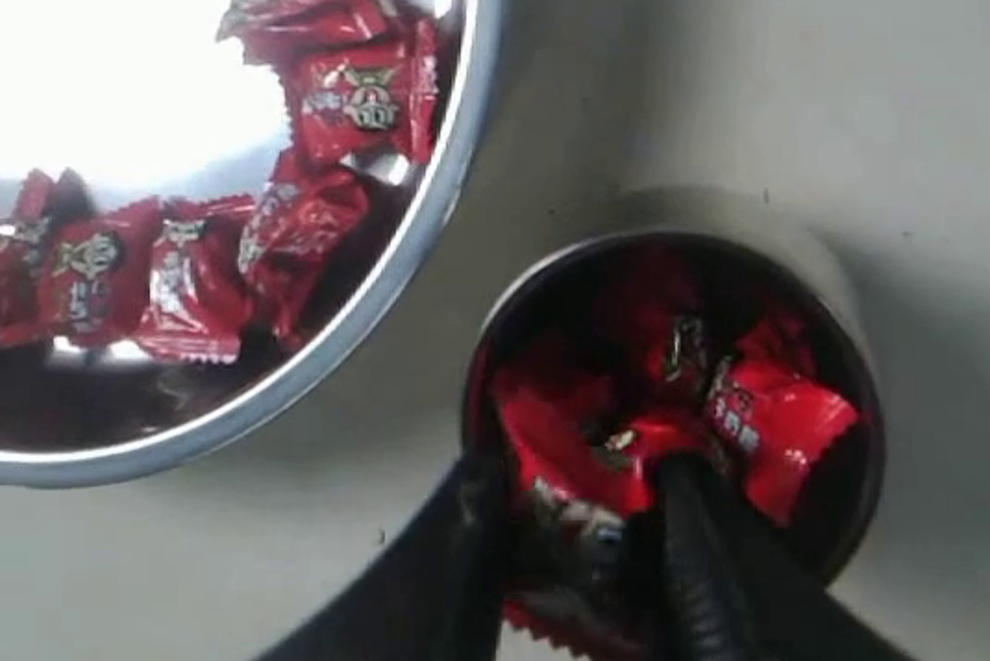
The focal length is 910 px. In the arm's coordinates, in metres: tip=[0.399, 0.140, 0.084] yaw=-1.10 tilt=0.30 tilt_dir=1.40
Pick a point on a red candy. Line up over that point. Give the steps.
Red candy: pixel (572, 598)
Where the gripper would land: (585, 516)
Offset right in the image ≈ 0.003 m
Offset up in the image ≈ -0.004 m
Image right, in the arm's axes = (cos(yaw), sin(yaw)) = (cos(-1.10), sin(-1.10)) = (0.454, -0.891)
Image up, in the arm's axes = (-sin(yaw), cos(yaw)) = (0.891, 0.454)
Move = offset right × image right + offset up × image up = 0.003 × (0.454, -0.891) + (-0.004) × (0.891, 0.454) = (-0.002, -0.004) m
Target = tip + move = (0.399, 0.140) + (-0.002, -0.004) = (0.397, 0.136) m
Distance to move = √((-0.002)² + (-0.004)²) = 0.004 m
Lined up before the move (within 0.02 m)? 0.004 < 0.02, so yes
